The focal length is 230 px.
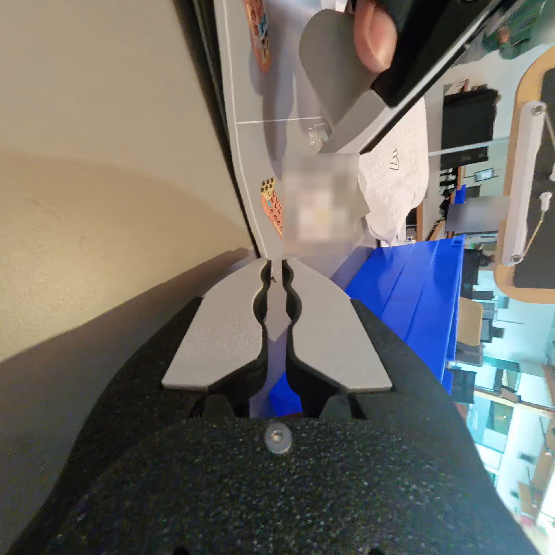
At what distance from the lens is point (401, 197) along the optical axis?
0.322m

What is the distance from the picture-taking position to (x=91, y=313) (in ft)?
0.292

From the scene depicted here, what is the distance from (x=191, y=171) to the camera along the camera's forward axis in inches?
4.55

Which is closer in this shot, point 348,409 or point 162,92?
point 348,409

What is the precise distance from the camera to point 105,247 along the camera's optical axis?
0.298ft

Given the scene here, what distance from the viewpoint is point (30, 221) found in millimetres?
75

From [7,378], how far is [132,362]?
0.142ft

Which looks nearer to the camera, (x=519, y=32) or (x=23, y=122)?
(x=23, y=122)

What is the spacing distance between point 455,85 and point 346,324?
14.029 feet

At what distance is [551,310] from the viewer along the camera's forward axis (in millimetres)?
4643

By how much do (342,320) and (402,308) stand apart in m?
0.146

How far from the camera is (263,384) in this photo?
0.078 m

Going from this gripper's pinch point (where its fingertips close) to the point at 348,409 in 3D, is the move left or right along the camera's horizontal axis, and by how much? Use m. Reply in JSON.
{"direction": "right", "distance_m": 0.018}

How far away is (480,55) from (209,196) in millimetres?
3845

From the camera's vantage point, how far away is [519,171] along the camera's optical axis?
315 millimetres

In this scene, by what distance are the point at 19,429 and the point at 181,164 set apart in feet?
0.381

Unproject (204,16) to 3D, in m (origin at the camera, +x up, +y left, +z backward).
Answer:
(0.117, 0.033, -0.105)

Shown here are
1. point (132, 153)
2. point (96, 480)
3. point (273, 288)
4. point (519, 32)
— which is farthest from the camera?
point (519, 32)

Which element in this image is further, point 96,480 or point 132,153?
point 132,153

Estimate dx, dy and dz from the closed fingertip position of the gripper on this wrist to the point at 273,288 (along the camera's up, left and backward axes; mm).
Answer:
(-18, 3, -27)

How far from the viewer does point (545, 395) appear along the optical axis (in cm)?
484.5

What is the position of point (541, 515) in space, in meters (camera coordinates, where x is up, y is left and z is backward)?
(-4.524, -5.017, -4.420)

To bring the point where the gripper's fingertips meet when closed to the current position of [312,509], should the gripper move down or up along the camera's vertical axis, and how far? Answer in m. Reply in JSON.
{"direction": "down", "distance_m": 0.050}

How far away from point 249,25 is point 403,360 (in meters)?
0.174

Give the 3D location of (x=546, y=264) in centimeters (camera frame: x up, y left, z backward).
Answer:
(1.9, -39.0, -33.8)

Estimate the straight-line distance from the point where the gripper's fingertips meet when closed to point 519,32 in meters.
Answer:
2.418

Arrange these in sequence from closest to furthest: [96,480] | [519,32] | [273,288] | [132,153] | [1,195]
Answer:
[96,480], [1,195], [132,153], [273,288], [519,32]
